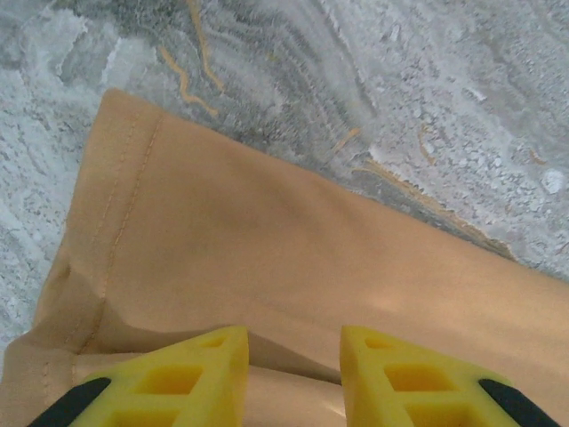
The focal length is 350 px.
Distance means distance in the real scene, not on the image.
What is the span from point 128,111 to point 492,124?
13.9 cm

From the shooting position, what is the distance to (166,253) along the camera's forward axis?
0.403ft

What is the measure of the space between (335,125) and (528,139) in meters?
0.08

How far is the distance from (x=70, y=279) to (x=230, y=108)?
0.265ft

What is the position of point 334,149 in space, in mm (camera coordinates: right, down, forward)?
(17, -24, 131)

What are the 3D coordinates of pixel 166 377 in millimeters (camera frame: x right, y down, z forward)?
(-25, 34, 72)

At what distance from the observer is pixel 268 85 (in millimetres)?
124

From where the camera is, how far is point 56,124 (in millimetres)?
115

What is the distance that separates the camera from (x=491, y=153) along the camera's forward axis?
14.3cm

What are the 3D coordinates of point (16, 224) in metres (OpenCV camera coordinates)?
(-0.093, 0.004, 0.117)

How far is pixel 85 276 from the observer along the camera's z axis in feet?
0.39

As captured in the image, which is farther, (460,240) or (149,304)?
(460,240)

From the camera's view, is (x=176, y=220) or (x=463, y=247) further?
(x=463, y=247)

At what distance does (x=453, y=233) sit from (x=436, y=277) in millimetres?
20

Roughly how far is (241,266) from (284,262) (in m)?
0.02

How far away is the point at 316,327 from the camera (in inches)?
5.38

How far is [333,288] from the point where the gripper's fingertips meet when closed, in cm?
4.6

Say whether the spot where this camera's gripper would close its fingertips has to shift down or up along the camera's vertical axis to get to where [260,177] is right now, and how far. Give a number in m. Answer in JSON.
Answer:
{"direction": "up", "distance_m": 0.048}

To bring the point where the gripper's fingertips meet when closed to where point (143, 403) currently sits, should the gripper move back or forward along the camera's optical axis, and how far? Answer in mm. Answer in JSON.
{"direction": "back", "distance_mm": 35}

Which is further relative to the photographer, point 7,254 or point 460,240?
point 460,240

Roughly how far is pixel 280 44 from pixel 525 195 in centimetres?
12.0

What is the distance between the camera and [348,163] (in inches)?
5.24

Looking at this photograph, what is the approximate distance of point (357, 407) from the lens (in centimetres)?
7.2

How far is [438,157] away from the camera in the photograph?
139 millimetres

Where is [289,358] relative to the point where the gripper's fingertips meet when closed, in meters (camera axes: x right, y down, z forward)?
(-0.001, 0.021, 0.043)
